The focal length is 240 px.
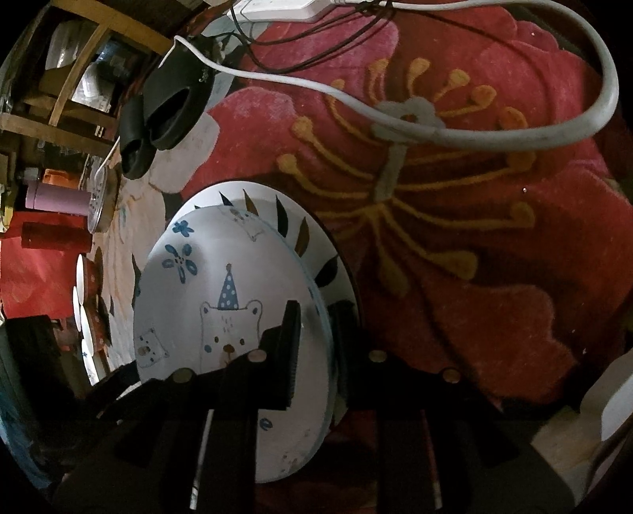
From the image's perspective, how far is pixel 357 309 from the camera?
110mm

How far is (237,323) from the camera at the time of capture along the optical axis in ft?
0.51

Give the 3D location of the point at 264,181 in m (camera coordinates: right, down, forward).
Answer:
(-0.036, -0.053, 0.177)

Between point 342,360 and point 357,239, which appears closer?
point 342,360

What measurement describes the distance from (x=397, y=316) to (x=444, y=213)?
0.06 m

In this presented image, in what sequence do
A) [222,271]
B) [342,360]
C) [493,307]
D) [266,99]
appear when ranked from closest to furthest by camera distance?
[342,360], [493,307], [222,271], [266,99]

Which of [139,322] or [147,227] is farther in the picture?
[147,227]

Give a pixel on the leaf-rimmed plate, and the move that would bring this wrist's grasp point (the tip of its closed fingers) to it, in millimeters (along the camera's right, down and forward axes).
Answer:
(292, 221), offset (-11, -52, -3)

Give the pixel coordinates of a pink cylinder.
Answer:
(55,197)

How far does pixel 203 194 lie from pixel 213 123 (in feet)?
0.38

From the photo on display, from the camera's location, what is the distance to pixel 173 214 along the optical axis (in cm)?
23.2

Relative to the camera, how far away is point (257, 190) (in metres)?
0.14

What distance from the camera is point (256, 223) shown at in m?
0.14

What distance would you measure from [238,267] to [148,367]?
131mm

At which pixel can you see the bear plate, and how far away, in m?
[222, 276], 0.165 m

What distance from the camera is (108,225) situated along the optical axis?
34.8cm

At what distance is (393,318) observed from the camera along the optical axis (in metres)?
0.13

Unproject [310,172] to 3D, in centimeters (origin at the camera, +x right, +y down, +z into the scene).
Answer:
(-0.1, -5.4, 16.0)

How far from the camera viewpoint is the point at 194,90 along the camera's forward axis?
0.696 feet
